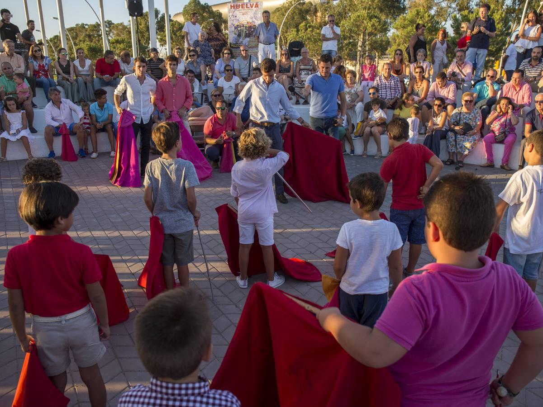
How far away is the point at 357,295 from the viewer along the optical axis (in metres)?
3.15

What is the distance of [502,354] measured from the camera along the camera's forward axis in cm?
363

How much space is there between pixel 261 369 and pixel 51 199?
4.80 ft

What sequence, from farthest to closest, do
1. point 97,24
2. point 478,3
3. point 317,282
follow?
point 97,24
point 478,3
point 317,282

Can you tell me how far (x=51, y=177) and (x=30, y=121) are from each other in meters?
9.30

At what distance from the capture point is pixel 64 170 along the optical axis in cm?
969

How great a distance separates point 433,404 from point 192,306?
94 cm

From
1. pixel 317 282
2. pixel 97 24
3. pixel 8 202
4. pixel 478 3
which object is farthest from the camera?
pixel 97 24

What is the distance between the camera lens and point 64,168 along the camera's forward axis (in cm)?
987

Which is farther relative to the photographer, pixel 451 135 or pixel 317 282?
pixel 451 135

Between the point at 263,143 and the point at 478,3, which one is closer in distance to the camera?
the point at 263,143

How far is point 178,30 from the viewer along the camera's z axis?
4825 centimetres

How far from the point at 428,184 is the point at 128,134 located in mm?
6028

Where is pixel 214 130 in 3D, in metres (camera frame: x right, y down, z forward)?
(-1.23, -1.58, 9.55)

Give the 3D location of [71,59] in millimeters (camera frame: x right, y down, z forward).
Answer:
(-16623, -12034, 36752)

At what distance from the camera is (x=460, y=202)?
60.3 inches

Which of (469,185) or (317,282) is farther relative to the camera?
(317,282)

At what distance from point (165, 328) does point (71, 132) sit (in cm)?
1067

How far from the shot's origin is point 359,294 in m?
3.14

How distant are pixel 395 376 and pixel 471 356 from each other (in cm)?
29

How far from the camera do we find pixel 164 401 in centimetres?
148

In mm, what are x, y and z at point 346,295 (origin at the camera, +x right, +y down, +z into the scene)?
(546, 671, 3208)

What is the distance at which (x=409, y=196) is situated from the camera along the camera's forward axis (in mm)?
4457
